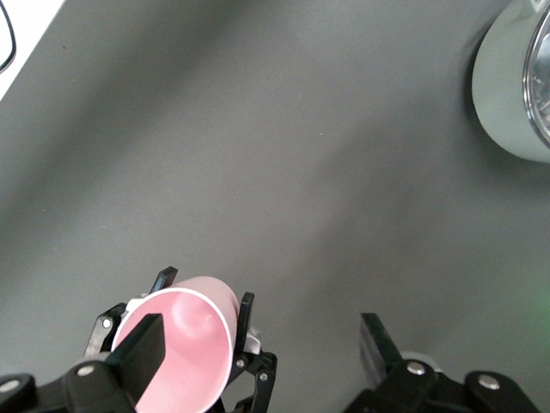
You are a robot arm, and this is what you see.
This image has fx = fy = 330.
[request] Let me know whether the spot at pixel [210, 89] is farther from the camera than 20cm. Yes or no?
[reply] yes
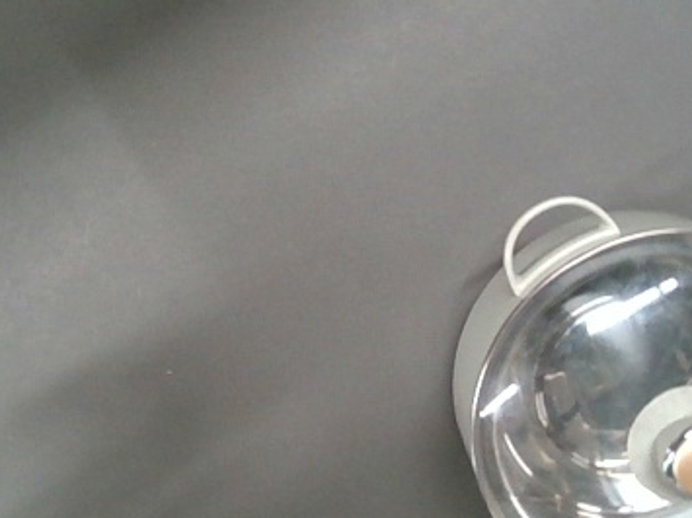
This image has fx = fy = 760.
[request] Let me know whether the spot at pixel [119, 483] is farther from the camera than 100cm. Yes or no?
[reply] no
